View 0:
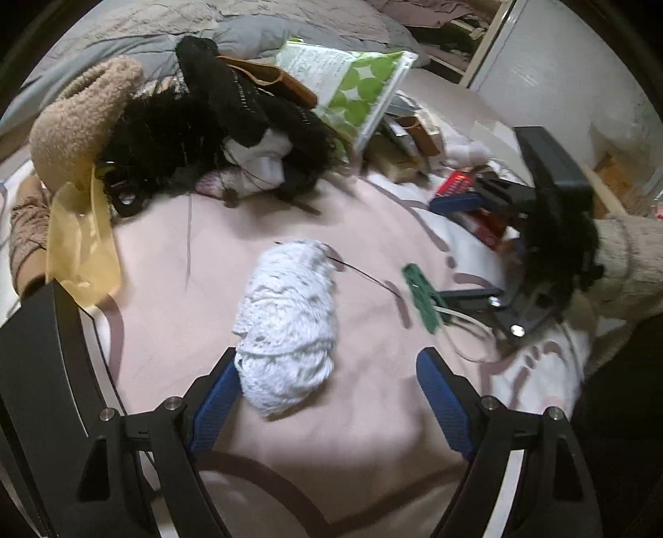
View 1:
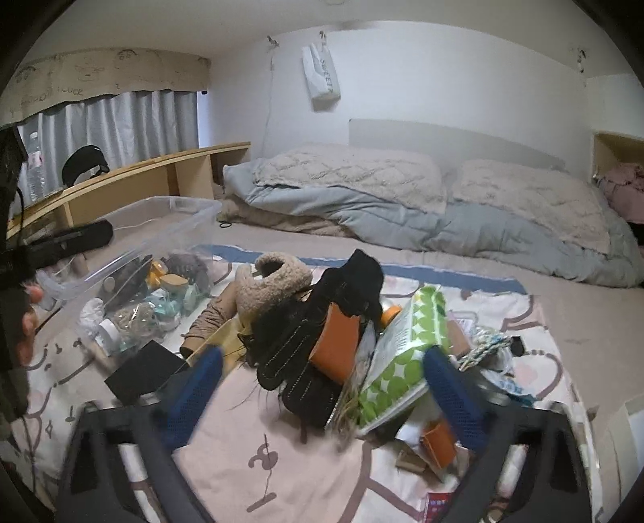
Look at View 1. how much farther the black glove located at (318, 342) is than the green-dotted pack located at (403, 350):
3.7 centimeters.
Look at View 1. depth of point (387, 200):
71.3 centimeters.
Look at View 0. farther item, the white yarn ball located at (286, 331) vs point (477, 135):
Point (477, 135).
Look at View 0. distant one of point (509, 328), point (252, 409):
Point (509, 328).
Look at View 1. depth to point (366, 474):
19.3 centimeters.
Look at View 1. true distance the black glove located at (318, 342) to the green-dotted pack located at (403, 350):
8.9 centimeters.
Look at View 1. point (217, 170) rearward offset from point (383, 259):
64.1 centimeters.
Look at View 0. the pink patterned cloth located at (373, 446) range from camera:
10.9 centimeters.
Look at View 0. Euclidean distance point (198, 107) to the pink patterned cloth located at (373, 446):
23.5 centimeters.
